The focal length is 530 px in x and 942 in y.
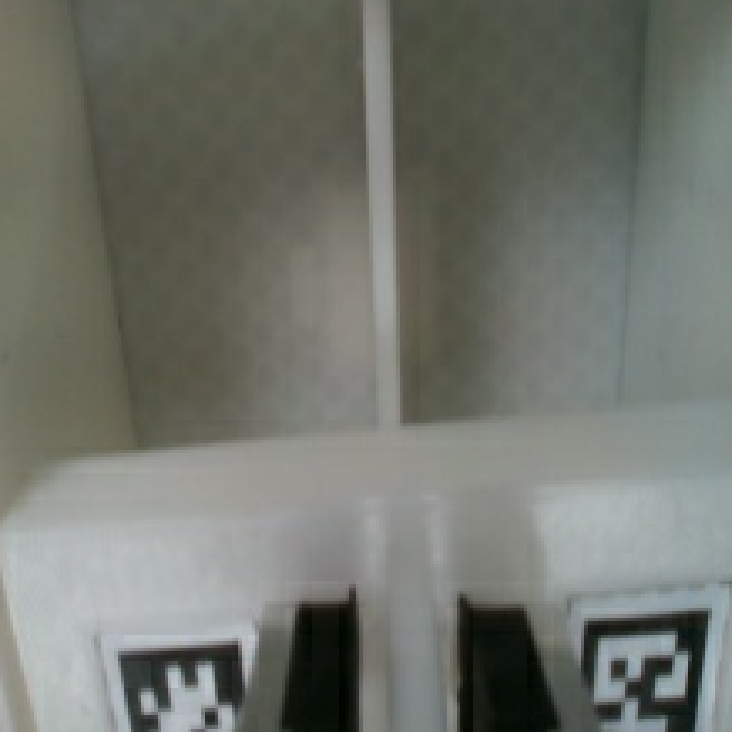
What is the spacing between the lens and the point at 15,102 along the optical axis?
3.78 inches

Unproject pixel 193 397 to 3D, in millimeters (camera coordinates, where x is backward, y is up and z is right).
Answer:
(-135, -5, -44)

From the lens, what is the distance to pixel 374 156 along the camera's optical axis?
0.12m

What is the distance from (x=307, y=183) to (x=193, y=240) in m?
0.03

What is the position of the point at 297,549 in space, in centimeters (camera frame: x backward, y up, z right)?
(-6.9, -1.3, -0.9)

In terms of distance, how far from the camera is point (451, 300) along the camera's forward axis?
0.426 ft

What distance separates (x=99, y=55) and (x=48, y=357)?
41 mm

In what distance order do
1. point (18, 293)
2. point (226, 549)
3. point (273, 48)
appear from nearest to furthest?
point (226, 549)
point (18, 293)
point (273, 48)

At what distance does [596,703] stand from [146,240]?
0.356ft

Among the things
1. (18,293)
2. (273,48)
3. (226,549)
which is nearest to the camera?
(226,549)

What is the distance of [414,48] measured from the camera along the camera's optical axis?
117 mm

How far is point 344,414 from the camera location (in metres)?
0.14

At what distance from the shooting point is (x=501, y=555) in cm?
6.9

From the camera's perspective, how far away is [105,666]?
0.241ft

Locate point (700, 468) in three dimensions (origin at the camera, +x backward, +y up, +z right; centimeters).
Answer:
(-7.8, -0.9, 4.9)

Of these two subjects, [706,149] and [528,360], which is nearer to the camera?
[706,149]

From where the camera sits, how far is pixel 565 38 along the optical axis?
117 millimetres

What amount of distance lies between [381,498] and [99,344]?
3.27 inches

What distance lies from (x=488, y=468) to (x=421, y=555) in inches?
0.43

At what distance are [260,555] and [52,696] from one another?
0.03m

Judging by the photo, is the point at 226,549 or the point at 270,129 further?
the point at 270,129

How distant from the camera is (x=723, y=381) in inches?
3.71

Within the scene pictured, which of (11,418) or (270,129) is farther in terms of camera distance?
(270,129)
